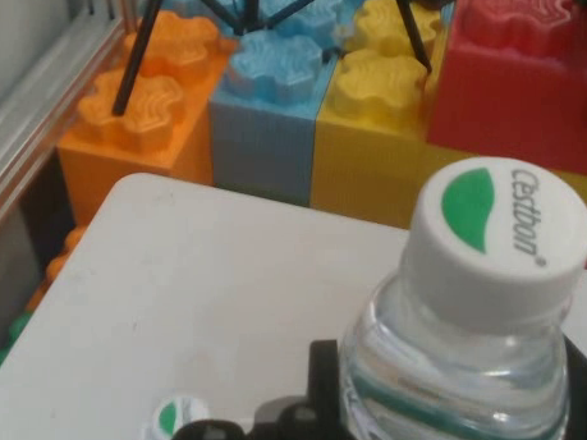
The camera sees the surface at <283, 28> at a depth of 1.130 metres.
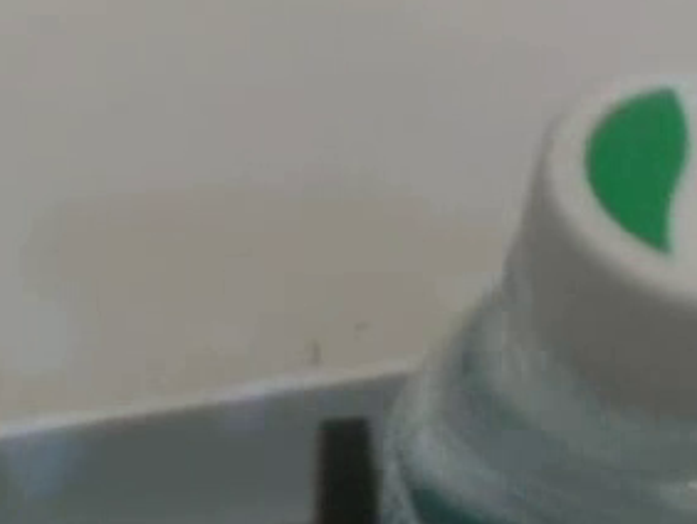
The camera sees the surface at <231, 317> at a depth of 0.362 metres.
